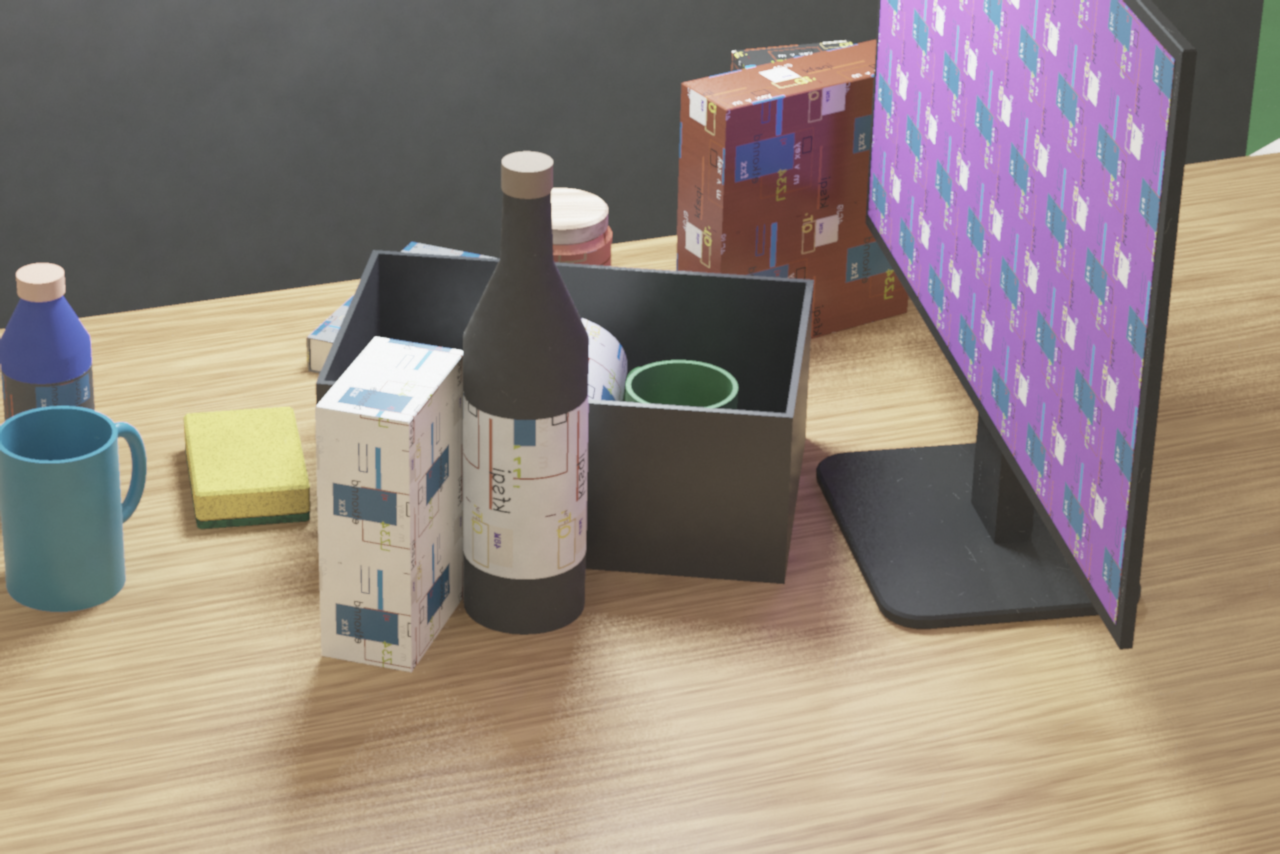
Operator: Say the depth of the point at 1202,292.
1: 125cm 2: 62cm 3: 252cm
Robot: 3
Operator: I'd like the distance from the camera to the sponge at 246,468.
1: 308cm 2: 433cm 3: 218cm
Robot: 3
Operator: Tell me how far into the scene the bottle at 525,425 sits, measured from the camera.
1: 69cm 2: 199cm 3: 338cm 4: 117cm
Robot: 2
